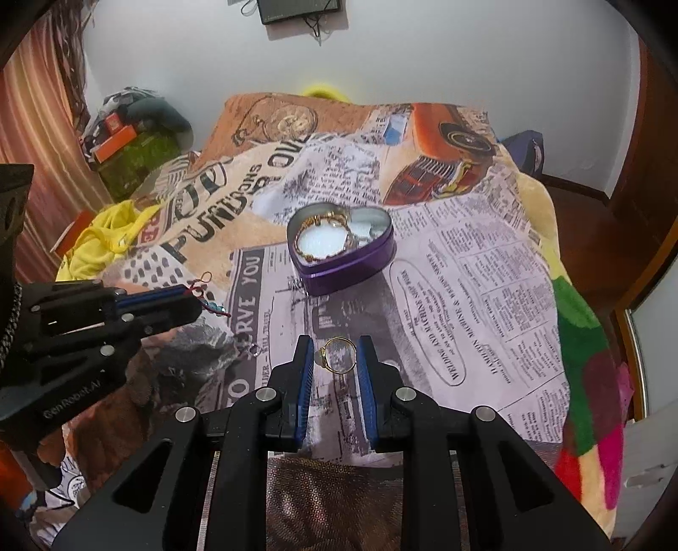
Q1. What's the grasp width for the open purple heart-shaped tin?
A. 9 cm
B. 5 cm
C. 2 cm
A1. A

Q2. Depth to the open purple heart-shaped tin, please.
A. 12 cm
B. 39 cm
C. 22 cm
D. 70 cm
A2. C

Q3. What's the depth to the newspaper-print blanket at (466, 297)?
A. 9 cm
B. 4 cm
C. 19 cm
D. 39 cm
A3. C

